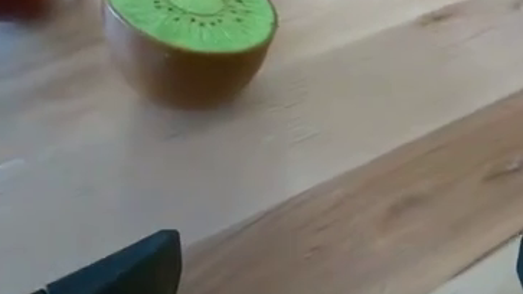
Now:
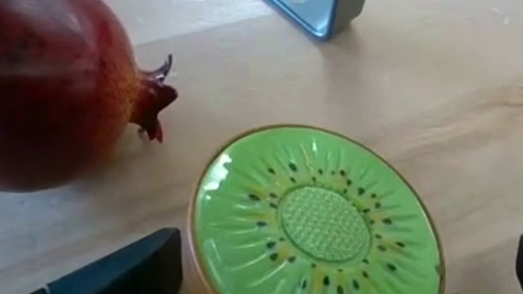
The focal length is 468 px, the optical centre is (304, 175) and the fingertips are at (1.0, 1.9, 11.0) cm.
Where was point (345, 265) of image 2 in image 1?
[207, 16]
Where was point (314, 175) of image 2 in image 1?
out of view
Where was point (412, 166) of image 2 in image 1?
[278, 0]
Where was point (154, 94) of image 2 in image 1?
out of view
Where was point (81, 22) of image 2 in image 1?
out of view
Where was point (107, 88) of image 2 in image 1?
out of view
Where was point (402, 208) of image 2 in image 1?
out of view
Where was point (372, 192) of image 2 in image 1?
out of view
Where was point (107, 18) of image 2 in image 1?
out of view
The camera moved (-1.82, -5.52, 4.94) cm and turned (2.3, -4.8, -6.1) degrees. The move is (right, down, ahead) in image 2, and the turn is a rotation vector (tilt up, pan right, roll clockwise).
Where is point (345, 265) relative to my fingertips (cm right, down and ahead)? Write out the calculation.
In image 1: (207, 16)
Lens distortion: small
Without the rotation = (207, 16) rotated by (-2.3, 4.8, 6.1) degrees = (264, 31)
Shift in y = 31 - 265 = -234 px
Pixels from centre = 31 - 175 = -144 px
Depth = (focal length * move down - pixels from centre * move ahead) / shift = (468 * (-5.52) - (-144) * 4.94) / (-234) = (-2583.36 - (-711.36)) / (-234) = -1872 / (-234) = 8.0 cm
Right of the camera = (x - centre x) * depth / focal length = (345 - 304) * 8.0 / 468 = 0.7 cm
Down from the camera = (y - centre y) * depth / focal length = (265 - 175) * 8.0 / 468 = 1.5 cm
From the fingertips = (right, down, depth) - fingertips = (0.7, 1.5, 8.0) - (1.0, 1.9, 11.0) = (-0.3, -0.4, -3.0) cm
Between the fingers? maybe
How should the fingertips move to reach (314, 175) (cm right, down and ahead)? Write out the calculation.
In image 1: out of view, so can't triangulate
Estimated depth ≈ 9.0 cm
Right of the camera = (x - centre x) * depth / focal length = (314 - 304) * 9.0 / 468 = 0.2 cm
Down from the camera = (y - centre y) * depth / focal length = (175 - 175) * 9.0 / 468 = 0.0 cm
From the fingertips = (right, down, depth) - fingertips = (0.2, 0.0, 9.0) - (1.0, 1.9, 11.0) = (-0.8, -1.9, -2.0) cm
Between the fingers? no
